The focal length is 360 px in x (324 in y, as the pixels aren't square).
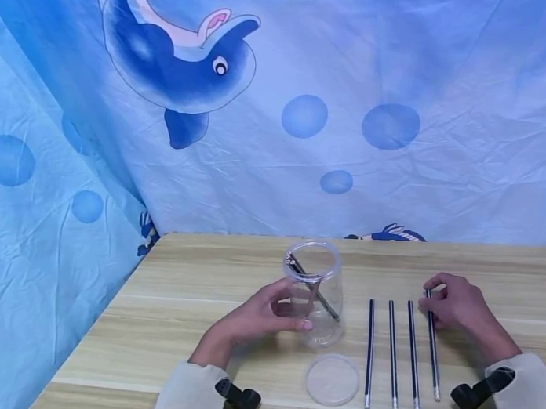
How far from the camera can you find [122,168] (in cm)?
77.9

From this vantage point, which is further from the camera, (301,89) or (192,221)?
(192,221)

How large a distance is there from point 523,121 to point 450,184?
0.15 m

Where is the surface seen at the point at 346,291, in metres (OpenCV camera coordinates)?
(0.126, 0.165, 0.604)

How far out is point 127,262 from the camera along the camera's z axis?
0.73 metres

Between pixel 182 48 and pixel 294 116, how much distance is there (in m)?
0.18

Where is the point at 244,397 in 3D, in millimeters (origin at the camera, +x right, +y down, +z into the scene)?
(-36, 268, 448)

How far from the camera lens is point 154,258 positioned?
0.76m

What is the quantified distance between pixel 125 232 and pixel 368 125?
1.622ft

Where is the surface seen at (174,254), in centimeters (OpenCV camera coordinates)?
(-19.4, 11.3, 75.8)

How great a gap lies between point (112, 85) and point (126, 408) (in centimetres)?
52.4

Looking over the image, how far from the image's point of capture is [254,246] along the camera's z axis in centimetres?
75.0

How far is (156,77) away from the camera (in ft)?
1.92

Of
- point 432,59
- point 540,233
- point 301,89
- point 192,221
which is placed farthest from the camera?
point 192,221

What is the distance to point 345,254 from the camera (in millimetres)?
688

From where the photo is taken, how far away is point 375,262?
65.4 cm

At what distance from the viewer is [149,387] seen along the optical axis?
20.77 inches

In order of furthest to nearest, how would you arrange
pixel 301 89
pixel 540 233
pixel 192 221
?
1. pixel 192 221
2. pixel 540 233
3. pixel 301 89

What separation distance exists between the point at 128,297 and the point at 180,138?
1.057 ft

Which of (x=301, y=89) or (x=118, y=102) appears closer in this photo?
(x=301, y=89)

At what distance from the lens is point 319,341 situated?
53.1cm

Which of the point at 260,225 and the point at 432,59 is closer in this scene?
the point at 432,59

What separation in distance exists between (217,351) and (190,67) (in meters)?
0.44
